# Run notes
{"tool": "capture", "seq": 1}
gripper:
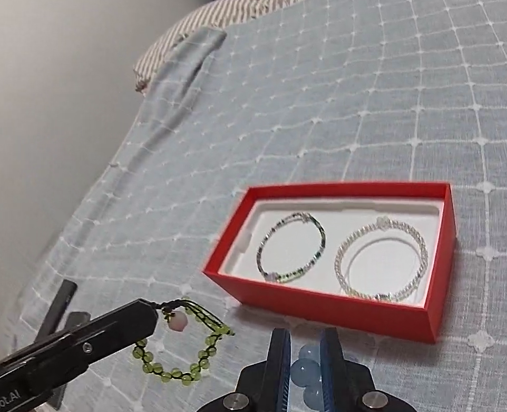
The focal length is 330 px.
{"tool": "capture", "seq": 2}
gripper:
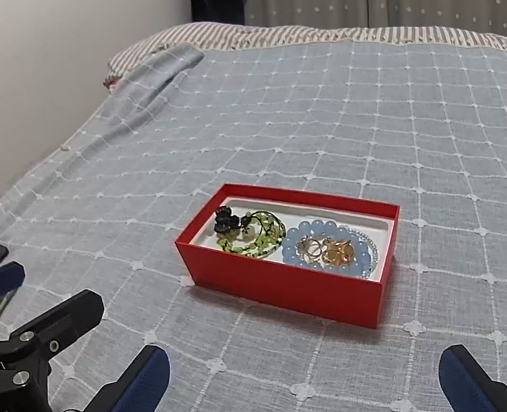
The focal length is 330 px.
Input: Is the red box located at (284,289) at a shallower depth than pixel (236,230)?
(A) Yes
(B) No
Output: (A) Yes
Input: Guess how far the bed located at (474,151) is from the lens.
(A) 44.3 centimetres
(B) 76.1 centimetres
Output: (A) 44.3 centimetres
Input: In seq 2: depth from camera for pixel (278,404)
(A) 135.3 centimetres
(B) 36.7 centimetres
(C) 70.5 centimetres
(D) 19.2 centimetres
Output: (D) 19.2 centimetres
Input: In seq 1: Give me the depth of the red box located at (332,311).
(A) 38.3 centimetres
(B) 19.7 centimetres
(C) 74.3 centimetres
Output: (B) 19.7 centimetres
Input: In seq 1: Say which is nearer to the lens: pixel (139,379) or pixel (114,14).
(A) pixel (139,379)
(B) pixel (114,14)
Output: (A) pixel (139,379)
